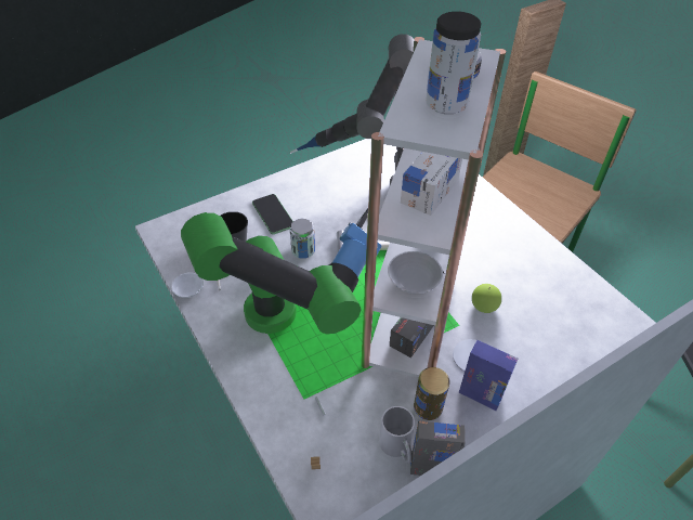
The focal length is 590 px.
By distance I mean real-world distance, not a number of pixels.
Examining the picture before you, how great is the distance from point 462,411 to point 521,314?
329mm

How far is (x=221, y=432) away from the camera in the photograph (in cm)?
223.6

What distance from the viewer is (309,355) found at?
4.684ft

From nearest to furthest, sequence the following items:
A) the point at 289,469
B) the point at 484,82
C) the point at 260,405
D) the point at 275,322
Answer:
the point at 484,82 → the point at 289,469 → the point at 260,405 → the point at 275,322

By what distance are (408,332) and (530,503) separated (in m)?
0.733

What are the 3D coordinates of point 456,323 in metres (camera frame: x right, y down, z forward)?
(0.278, 0.160, 1.495)

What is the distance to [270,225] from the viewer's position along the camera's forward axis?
1.716 m

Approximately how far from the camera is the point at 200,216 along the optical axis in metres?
1.252

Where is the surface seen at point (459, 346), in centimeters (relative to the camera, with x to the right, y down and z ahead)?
(27.6, 21.0, 144.6)

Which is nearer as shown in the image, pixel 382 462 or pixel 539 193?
pixel 382 462

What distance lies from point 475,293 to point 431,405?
0.352m

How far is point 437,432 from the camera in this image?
44.00 inches

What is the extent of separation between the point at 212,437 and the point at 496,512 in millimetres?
1142

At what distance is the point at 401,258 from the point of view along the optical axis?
51.31 inches

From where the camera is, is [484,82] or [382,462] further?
[382,462]

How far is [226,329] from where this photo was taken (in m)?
1.479

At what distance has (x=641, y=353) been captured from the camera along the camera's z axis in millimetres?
1206

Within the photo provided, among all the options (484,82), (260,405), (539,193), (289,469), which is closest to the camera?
(484,82)

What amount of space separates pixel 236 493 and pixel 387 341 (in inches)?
40.11

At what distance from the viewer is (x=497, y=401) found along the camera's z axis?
51.39 inches

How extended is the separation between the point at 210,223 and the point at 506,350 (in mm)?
764

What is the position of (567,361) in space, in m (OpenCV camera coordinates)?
(0.532, 0.243, 1.423)
